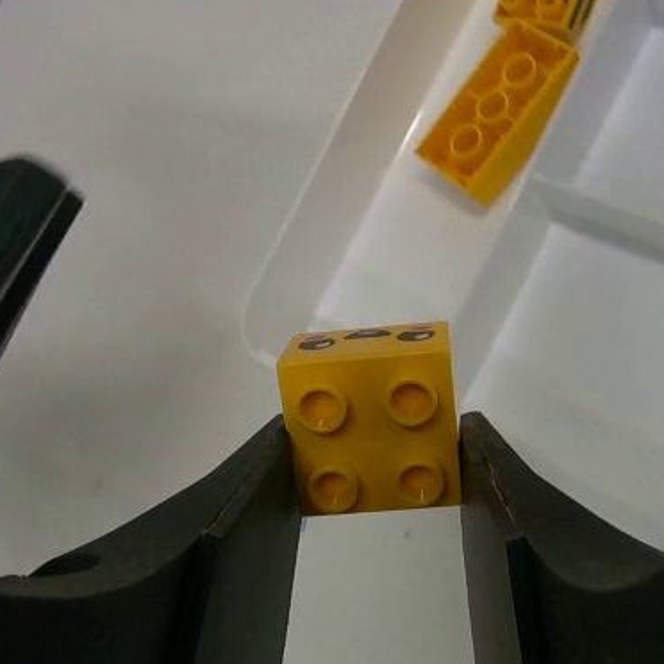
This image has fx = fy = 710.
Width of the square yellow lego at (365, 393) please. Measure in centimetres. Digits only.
3.1
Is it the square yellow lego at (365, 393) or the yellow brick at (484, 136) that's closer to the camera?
square yellow lego
